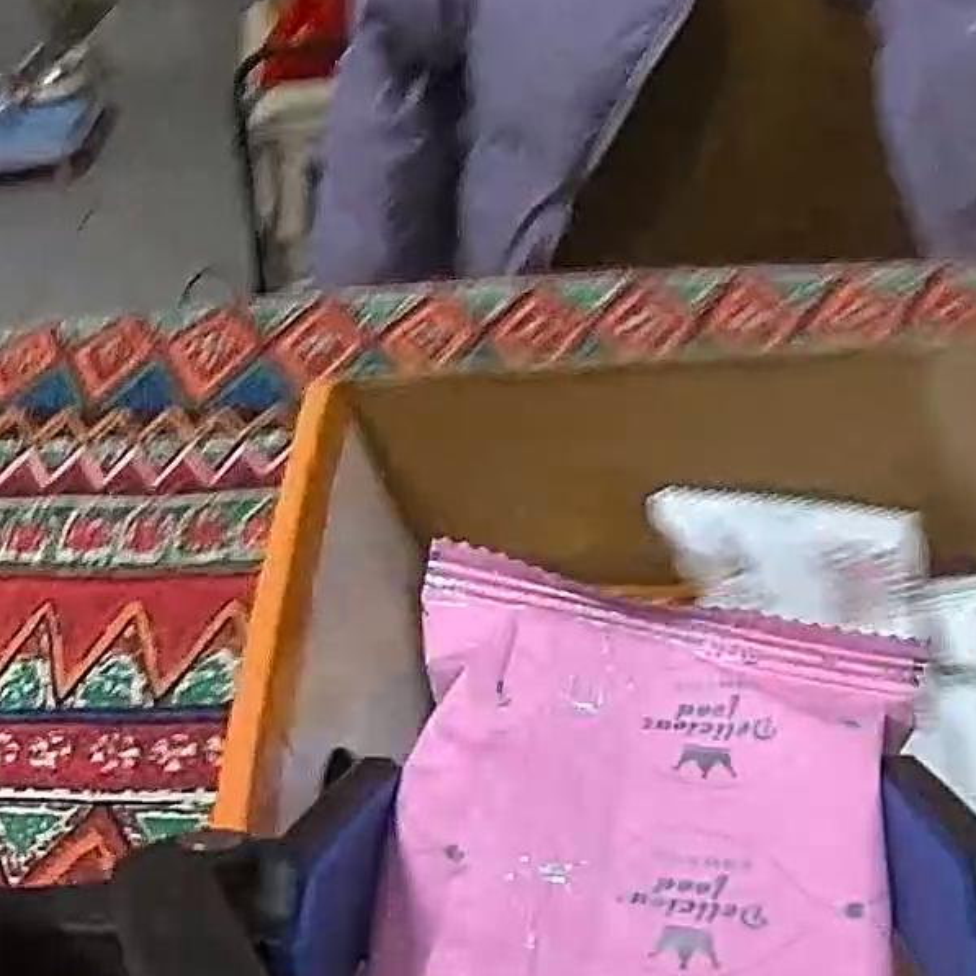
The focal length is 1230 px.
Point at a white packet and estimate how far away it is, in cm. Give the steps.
Pixel: (829, 563)
Edges: (666, 543), (923, 576)
Span in the image = √((923 − 666)² + (576 − 543)²) = 259 px
Physical span ≈ 5.7 cm
Distance = focal length × physical span ÷ span in the image = 1230 × 5.7 ÷ 259 = 27.1 cm
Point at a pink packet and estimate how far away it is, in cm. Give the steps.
Pixel: (638, 873)
Edges: (398, 814), (885, 879)
Span in the image = √((885 − 398)² + (879 − 814)²) = 491 px
Physical span ≈ 5.6 cm
Distance = focal length × physical span ÷ span in the image = 1230 × 5.6 ÷ 491 = 14.0 cm
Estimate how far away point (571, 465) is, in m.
0.28
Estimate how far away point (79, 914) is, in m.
0.09
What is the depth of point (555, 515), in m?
0.28
